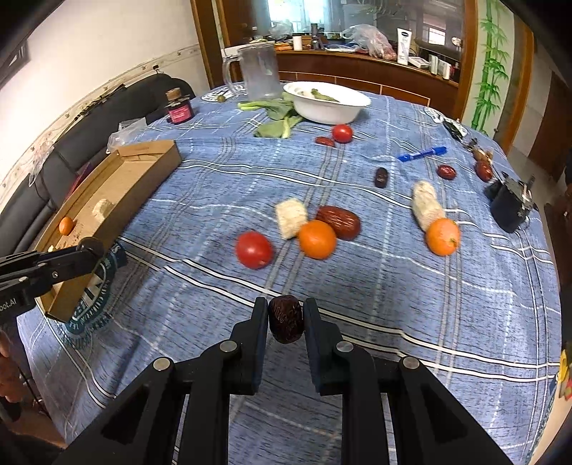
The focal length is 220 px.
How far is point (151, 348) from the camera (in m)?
0.15
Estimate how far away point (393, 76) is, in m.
0.57
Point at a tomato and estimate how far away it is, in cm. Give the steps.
Location: (253, 249)
Endpoints: (244, 232), (262, 267)
Size in the image = sqrt((262 - 244)^2 + (267 - 232)^2) = 39 px
True size: about 3.2 cm
Distance from the camera = focal length * true size / size in the image = 220 * 3.2 / 39 = 18.1 cm
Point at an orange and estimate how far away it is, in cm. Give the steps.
Location: (316, 236)
Endpoints: (299, 231), (335, 248)
Size in the image = sqrt((335 - 299)^2 + (248 - 231)^2) = 40 px
True size: about 3.2 cm
Distance from the camera = focal length * true size / size in the image = 220 * 3.2 / 40 = 17.6 cm
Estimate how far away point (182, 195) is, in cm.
25.3
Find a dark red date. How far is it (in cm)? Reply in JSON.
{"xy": [445, 171], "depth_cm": 23.2}
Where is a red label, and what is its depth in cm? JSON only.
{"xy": [179, 115], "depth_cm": 40.8}
